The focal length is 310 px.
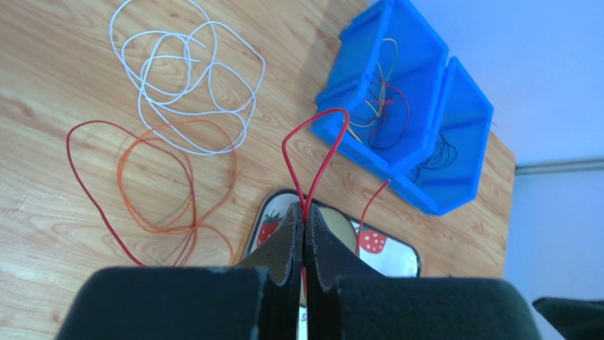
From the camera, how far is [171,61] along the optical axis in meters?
0.369

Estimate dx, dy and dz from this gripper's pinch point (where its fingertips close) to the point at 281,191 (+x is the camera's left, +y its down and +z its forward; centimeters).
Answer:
(3.4, 0.8, 27.1)

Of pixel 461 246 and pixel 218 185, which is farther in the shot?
pixel 461 246

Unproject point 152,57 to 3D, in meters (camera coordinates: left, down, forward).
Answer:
(0.180, -0.134, 0.355)

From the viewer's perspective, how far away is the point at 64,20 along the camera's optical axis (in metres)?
0.311

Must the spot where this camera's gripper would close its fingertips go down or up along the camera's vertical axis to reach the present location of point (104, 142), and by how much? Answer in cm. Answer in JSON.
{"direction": "up", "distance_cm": 5.1}

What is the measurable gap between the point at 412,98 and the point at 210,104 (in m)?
0.332

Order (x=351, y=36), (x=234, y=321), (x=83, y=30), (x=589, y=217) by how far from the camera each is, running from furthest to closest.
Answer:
(x=589, y=217), (x=351, y=36), (x=83, y=30), (x=234, y=321)

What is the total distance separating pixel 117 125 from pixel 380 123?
406mm

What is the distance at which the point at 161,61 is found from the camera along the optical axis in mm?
361

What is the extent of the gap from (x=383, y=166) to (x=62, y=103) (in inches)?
16.28

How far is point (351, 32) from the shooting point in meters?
0.507

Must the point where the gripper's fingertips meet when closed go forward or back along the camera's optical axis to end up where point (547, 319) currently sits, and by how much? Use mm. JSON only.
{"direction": "forward", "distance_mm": 113}

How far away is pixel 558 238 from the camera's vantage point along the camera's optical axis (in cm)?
78.8

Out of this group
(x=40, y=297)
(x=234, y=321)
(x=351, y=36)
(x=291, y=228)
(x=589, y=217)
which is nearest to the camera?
(x=234, y=321)

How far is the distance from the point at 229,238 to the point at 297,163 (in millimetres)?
146

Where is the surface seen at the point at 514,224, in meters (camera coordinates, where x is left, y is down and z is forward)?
(-0.603, 0.152, 0.882)

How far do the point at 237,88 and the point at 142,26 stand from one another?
12.8 centimetres

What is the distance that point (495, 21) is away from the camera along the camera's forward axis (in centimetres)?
53.6

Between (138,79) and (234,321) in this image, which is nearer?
(234,321)

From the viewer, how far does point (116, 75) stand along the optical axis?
13.16 inches

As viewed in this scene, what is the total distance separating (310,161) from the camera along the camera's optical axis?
1.553 feet

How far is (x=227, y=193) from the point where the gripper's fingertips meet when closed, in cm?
26.6

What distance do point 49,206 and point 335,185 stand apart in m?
0.361

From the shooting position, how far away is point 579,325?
25.7 centimetres

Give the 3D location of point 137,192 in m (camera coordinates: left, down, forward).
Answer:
(0.187, 0.022, 0.337)
